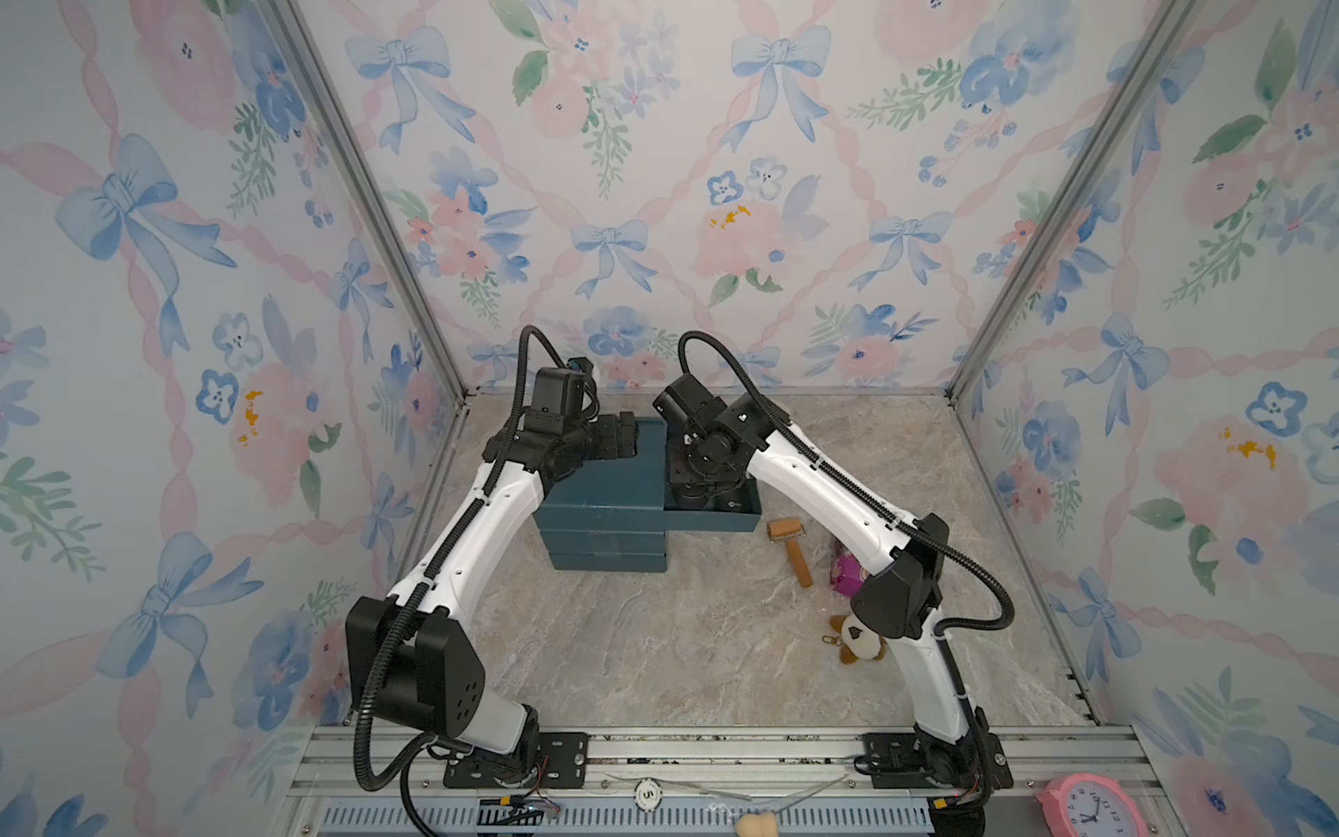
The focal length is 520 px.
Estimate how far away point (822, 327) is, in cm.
114.2
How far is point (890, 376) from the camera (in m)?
1.254
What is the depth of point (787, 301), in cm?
109.8
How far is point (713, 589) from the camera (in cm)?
92.9
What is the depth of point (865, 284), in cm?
106.3
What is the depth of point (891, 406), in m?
1.220
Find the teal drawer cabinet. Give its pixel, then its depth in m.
(607, 514), 0.774 m
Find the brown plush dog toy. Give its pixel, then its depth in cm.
(857, 642), 84.4 cm
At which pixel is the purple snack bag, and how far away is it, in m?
(848, 576), 0.882 m
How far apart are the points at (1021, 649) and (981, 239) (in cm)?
73.7
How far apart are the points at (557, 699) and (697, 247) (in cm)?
83.0
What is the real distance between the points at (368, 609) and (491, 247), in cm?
77.1
